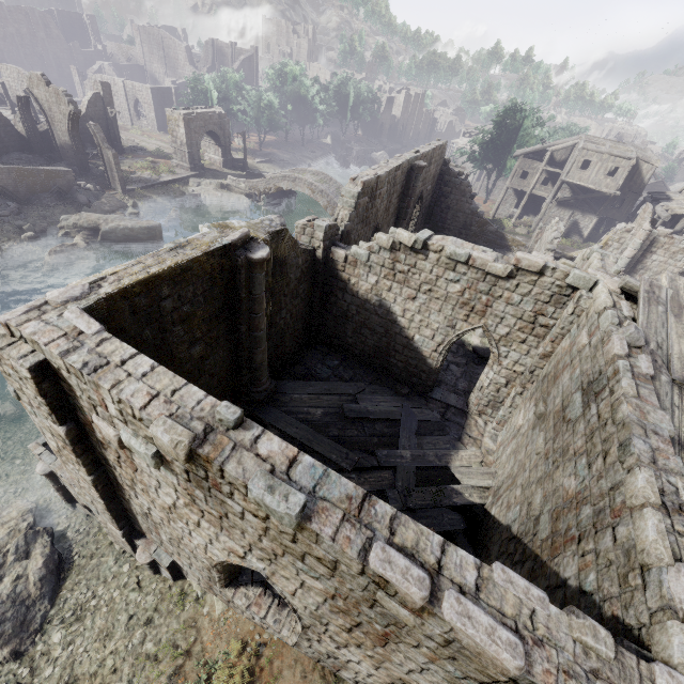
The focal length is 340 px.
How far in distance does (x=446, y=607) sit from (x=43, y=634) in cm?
1170

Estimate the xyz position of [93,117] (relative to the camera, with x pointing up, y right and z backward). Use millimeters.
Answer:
(26210, -28949, -39844)

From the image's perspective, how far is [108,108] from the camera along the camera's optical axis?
129ft

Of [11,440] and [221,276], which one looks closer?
[221,276]

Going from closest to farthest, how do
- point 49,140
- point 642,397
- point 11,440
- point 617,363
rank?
1. point 642,397
2. point 617,363
3. point 11,440
4. point 49,140

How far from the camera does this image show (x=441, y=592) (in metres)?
3.55

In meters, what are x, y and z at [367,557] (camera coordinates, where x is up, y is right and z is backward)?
(-2.32, 0.27, -3.68)

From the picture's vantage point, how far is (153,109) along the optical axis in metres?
51.6

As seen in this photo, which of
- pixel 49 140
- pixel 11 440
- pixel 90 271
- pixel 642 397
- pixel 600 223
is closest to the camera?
pixel 642 397

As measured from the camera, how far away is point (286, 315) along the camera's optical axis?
13078 millimetres

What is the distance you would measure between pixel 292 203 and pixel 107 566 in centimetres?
4200

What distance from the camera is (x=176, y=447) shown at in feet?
13.8

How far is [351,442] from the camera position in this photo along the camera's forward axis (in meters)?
12.0

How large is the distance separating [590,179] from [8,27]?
308ft

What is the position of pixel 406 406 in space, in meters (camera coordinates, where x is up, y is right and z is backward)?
(-2.63, 2.63, -13.92)

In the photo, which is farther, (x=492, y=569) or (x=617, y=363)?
(x=617, y=363)

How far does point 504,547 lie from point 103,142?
4224cm

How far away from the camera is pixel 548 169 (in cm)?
3544

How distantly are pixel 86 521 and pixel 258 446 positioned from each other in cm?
1173

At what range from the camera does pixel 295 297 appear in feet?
43.2

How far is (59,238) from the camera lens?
2686cm

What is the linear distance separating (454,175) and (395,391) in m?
21.1

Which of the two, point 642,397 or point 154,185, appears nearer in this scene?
point 642,397
